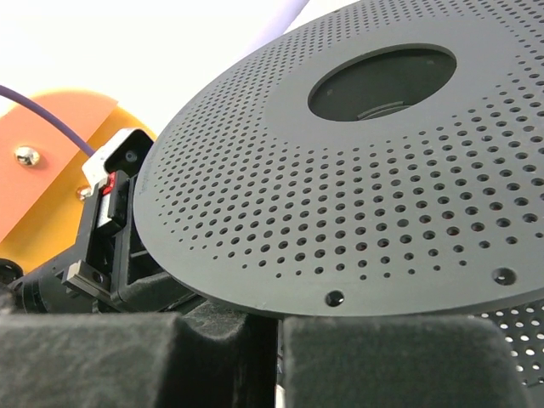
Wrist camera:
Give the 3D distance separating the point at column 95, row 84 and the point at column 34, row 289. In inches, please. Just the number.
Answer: 19.5
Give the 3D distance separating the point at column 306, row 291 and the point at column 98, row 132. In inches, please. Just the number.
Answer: 17.1
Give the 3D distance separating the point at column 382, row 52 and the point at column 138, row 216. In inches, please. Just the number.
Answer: 4.2
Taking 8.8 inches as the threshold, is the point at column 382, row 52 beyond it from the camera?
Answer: No
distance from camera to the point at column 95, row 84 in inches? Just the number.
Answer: 24.1
